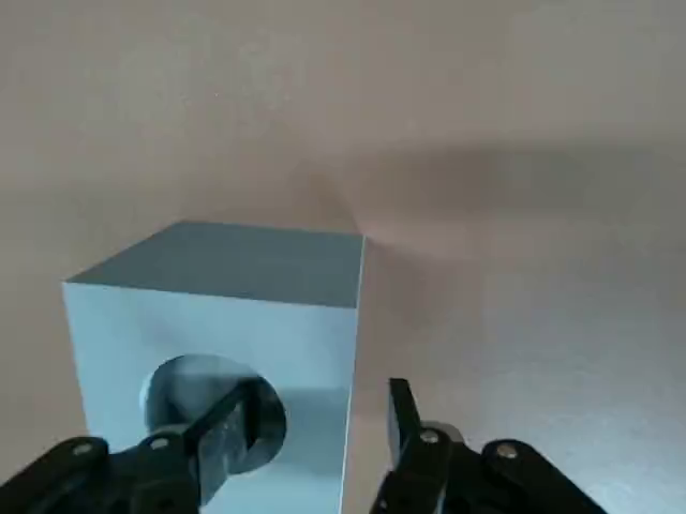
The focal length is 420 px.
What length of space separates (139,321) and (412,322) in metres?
0.13

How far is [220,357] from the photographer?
0.14 metres

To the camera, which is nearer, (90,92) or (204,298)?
(204,298)

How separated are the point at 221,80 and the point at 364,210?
83 mm

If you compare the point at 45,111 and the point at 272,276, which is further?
the point at 45,111

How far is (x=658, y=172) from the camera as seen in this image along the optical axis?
176mm

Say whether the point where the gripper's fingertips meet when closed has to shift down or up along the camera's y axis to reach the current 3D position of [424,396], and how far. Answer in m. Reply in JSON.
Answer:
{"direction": "down", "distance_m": 0.020}

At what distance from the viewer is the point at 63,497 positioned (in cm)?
8.6

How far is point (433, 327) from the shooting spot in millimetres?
206

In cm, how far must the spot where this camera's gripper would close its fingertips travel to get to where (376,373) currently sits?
6.5

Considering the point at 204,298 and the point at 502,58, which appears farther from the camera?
the point at 502,58

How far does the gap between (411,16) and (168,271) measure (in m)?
0.13

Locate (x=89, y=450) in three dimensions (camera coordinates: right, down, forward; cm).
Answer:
(-6.1, 4.5, 9.9)

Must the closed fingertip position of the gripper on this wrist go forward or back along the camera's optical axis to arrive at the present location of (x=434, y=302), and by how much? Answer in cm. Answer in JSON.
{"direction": "forward", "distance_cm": 4.6}

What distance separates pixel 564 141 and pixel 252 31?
13.7 centimetres

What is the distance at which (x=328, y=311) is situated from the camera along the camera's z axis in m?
0.12

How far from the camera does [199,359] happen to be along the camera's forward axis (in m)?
0.14

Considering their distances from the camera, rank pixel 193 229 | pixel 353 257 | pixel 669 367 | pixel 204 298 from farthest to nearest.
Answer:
pixel 669 367 → pixel 193 229 → pixel 353 257 → pixel 204 298

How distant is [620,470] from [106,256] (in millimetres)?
295

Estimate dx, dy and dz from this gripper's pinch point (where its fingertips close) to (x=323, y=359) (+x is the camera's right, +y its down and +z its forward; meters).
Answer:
(0.002, -0.022, -0.034)

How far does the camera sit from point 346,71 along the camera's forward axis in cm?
17.1

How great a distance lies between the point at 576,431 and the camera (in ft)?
0.72

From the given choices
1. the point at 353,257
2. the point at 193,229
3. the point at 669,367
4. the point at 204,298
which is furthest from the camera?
the point at 669,367

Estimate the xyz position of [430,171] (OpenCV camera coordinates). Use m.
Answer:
(0.037, -0.040, 0.182)

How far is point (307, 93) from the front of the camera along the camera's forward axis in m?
0.17

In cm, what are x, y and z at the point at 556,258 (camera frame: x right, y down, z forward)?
(9.8, -0.2, 19.1)
